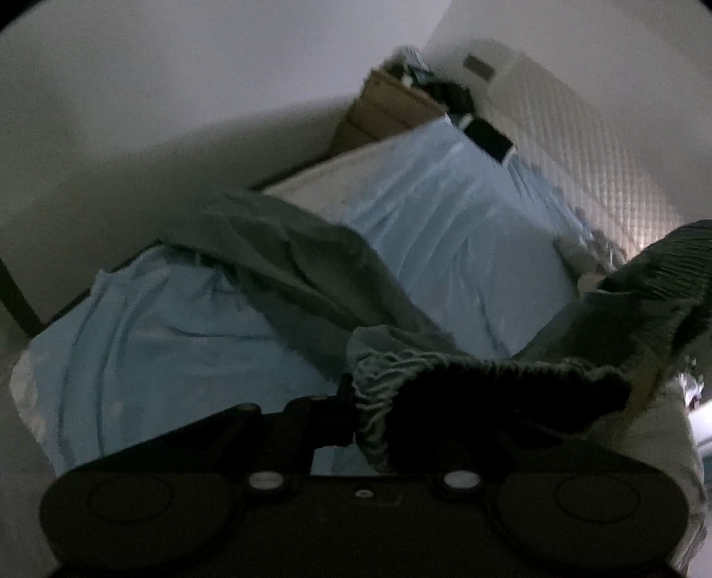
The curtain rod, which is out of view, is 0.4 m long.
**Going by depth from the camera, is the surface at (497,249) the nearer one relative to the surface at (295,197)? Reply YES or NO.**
NO

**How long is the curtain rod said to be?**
0.4 m

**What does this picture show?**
A dark gripper reaches over a dimly lit bed with a rumpled light blue sheet, grey-green fabric strewn across it and a quilted panel at the far end.

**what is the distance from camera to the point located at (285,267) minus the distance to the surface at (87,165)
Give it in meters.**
-0.086 metres

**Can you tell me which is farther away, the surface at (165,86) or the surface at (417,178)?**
the surface at (417,178)

